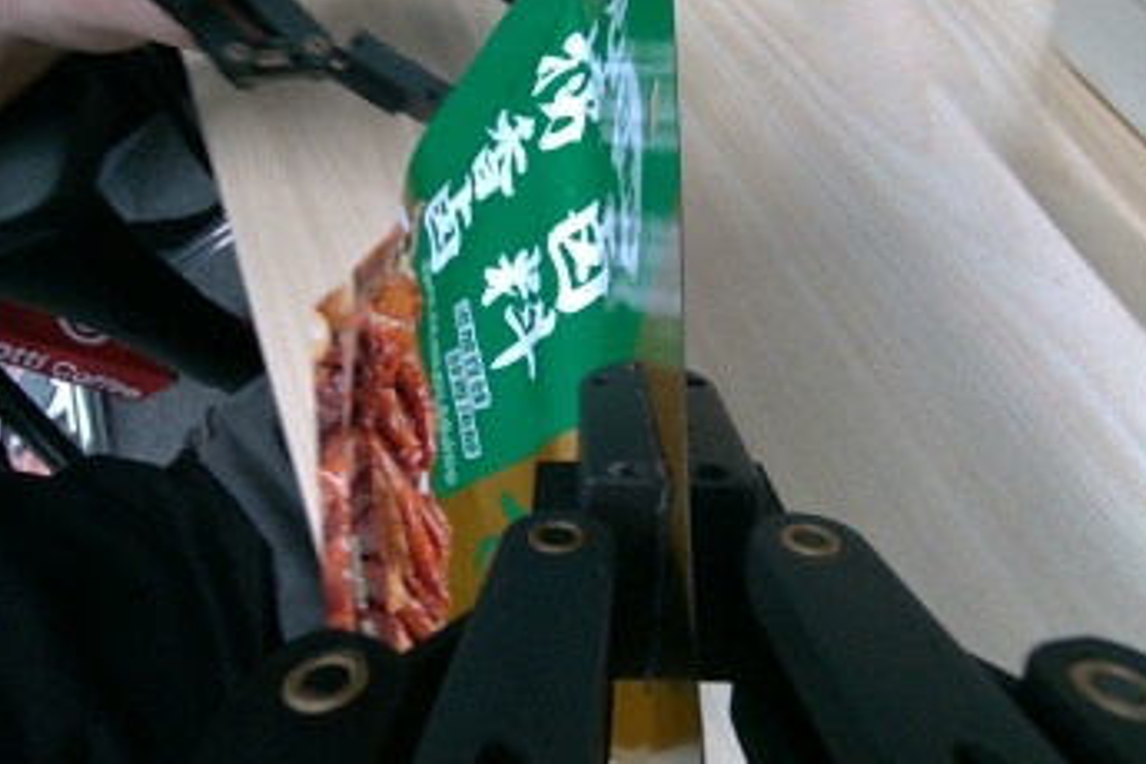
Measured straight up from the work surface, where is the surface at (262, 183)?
approx. 0.0 centimeters
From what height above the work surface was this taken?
approx. 21.1 centimeters
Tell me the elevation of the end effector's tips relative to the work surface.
approx. 10.6 centimeters
